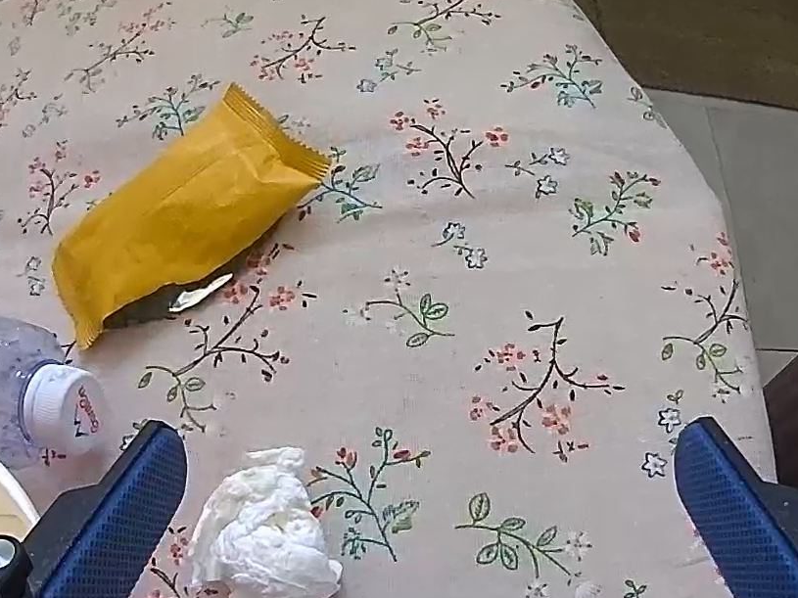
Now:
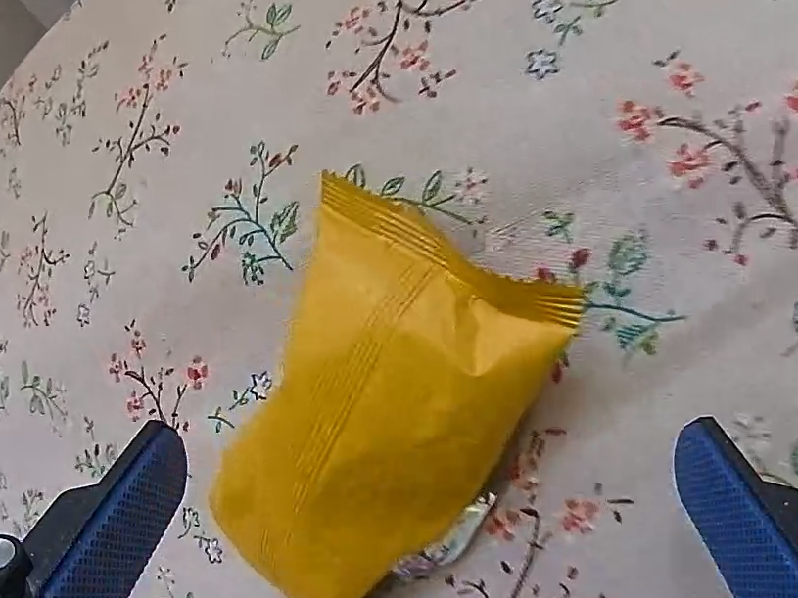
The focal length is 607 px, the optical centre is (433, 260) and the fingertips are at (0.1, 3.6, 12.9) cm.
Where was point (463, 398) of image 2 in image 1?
[250, 191]
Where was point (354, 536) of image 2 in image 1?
[153, 253]
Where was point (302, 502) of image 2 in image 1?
[132, 224]
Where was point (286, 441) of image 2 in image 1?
[136, 194]
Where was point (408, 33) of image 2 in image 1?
[307, 52]
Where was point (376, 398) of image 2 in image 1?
[205, 178]
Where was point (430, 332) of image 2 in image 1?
[247, 159]
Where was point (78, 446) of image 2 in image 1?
out of view
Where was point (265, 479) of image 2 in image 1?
[112, 215]
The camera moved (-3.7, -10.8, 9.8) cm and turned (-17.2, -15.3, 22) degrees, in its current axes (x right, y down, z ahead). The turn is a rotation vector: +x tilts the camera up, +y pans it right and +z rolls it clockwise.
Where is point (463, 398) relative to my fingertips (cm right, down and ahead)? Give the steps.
Same point in image 1: (250, 191)
Lens distortion: small
Corrected for the turn = (250, 191) rotated by (17.2, 15.3, -22) degrees = (361, 53)
Disparity in y = 53 - 398 = -345 px
Pixels from centre = 53 - 260 = -207 px
Depth = (focal length × move down - pixels from centre × move ahead) / disparity = (607 × (-10.8) - (-207) × 9.8) / (-345) = (-6555.6 - (-2028.6)) / (-345) = -4527 / (-345) = 13.1 cm
Right of the camera = (x - centre x) × depth / focal length = (463 - 433) × 13.1 / 607 = 0.6 cm
Down from the camera = (y - centre y) × depth / focal length = (398 - 260) × 13.1 / 607 = 3.0 cm
Offset = (right, down, depth) - fingertips = (0.6, 3.0, 13.1) - (0.1, 3.6, 12.9) = (0.5, -0.6, 0.2) cm
If I closed now, would that point be between the fingertips? yes
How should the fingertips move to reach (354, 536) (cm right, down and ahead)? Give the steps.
Same point in image 1: (153, 253)
Lens distortion: noticeable, but triangulation still works here
Corrected for the turn = (153, 253) rotated by (17.2, 15.3, -22) degrees = (308, 148)
Disparity in y = 148 - 536 = -388 px
Pixels from centre = 148 - 260 = -112 px
Depth = (focal length × move down - pixels from centre × move ahead) / disparity = (607 × (-10.8) - (-112) × 9.8) / (-388) = (-6555.6 - (-1097.6)) / (-388) = -5458 / (-388) = 14.1 cm
Right of the camera ≈ -2.0 cm
Down from the camera ≈ 7.0 cm
Offset = (right, down, depth) - fingertips = (-2.0, 7.0, 14.1) - (0.1, 3.6, 12.9) = (-2.1, 3.4, 1.2) cm
If I closed now, would that point be between the fingertips? no
